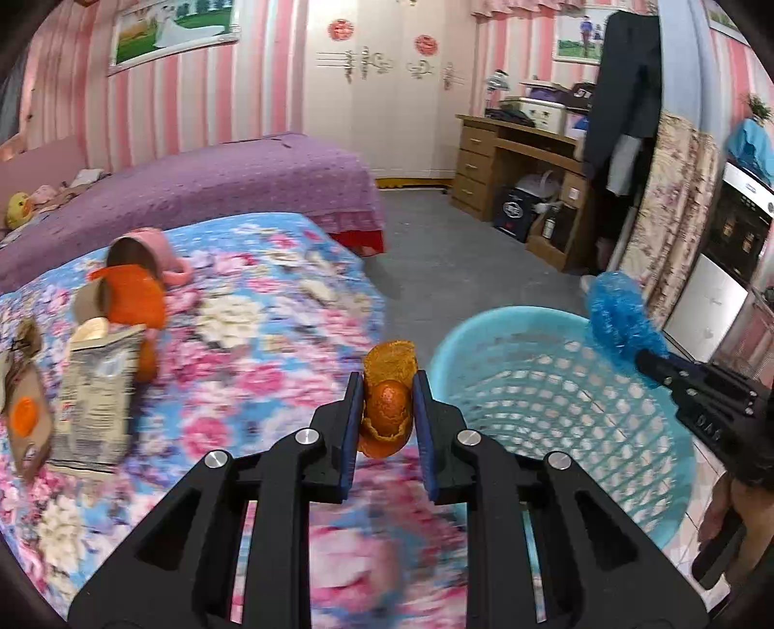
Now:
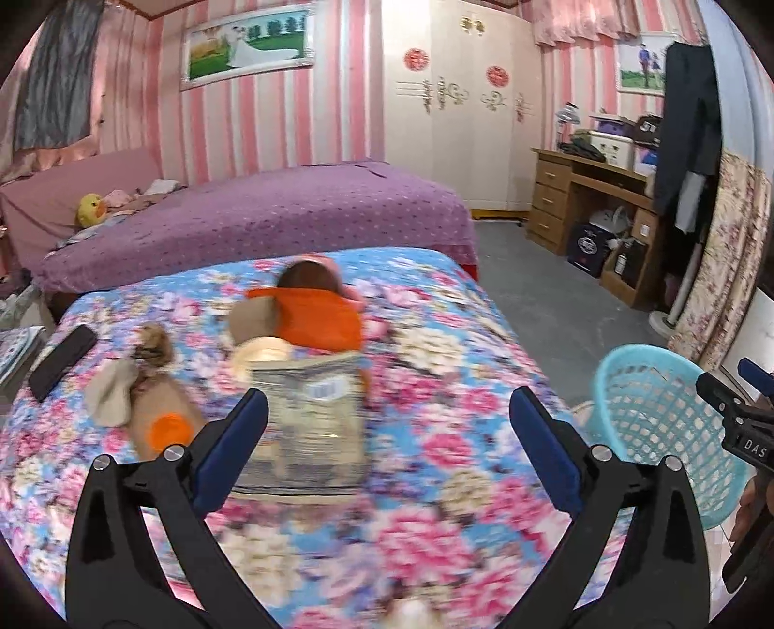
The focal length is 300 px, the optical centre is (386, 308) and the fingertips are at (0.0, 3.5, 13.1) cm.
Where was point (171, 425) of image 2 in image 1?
[26, 409]
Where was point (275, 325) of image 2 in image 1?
[106, 306]
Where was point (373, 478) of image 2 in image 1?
[133, 459]
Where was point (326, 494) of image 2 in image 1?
[96, 469]
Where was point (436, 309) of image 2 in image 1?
[254, 275]
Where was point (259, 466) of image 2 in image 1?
[62, 440]
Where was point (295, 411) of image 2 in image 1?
[87, 387]
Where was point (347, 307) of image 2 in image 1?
[155, 280]
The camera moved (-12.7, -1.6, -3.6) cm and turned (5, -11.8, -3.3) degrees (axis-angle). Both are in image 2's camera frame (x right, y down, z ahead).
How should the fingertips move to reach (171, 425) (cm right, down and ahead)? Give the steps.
In image 1: (26, 409)
Lens distortion: too large to triangulate
Depth ≈ 18.6 cm
Right of the camera ≈ -17.8 cm
Down from the camera ≈ 9.7 cm
Offset = (right, down, depth) − fingertips = (-17.8, 9.7, 18.6) − (0.0, 3.5, 13.1) = (-17.8, 6.2, 5.5) cm
Is that point where the fingertips would close? no
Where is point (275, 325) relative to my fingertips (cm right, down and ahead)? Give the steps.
In image 1: (106, 306)
Lens distortion: too large to triangulate
Depth ≈ 29.9 cm
Right of the camera ≈ -11.7 cm
Down from the camera ≈ 1.8 cm
Offset = (right, down, depth) − fingertips = (-11.7, 1.8, 29.9) − (0.0, 3.5, 13.1) = (-11.7, -1.7, 16.8) cm
Is that point where the fingertips would close? no
